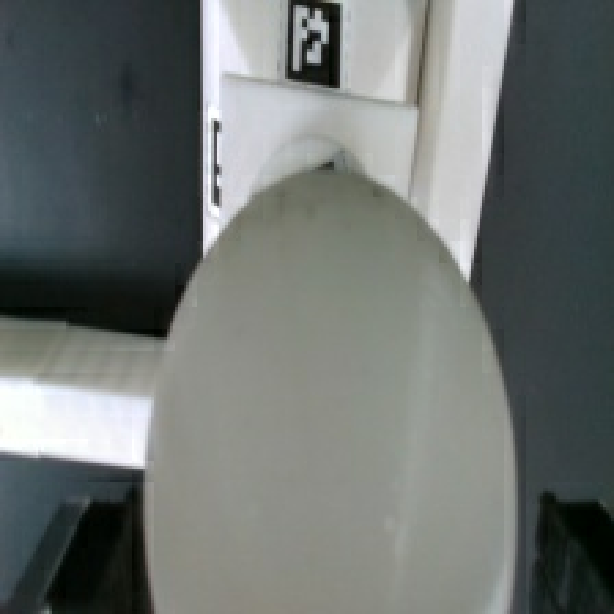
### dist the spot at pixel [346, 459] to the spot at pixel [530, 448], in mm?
198 mm

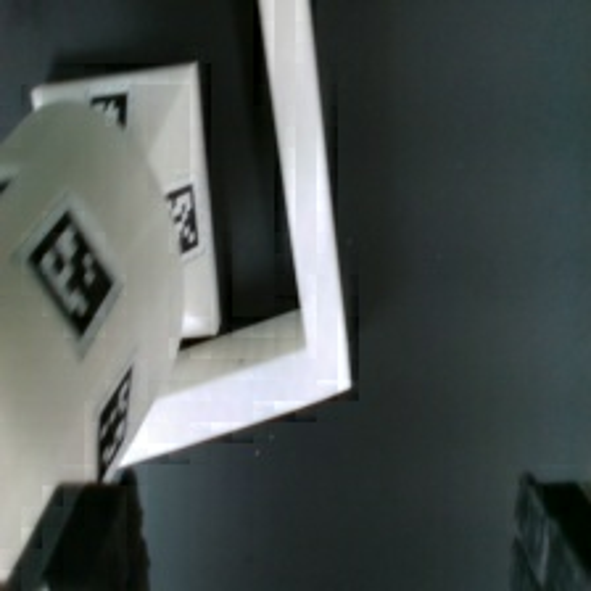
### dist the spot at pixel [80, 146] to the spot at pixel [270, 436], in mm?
154 mm

